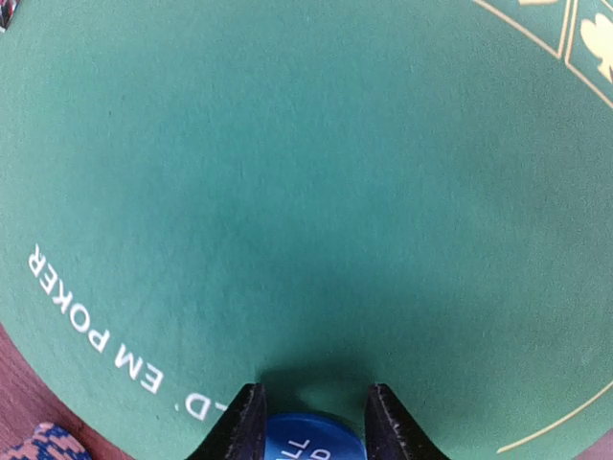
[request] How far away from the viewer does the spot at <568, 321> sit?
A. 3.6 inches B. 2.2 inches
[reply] A
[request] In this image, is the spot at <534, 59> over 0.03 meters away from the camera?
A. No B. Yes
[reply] B
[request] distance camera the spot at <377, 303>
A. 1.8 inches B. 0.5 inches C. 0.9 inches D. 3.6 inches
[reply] D
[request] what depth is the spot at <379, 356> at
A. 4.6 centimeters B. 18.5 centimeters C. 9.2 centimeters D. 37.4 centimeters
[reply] C
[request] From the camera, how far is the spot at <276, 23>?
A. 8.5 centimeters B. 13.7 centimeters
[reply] A
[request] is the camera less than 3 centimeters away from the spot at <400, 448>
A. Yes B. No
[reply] B
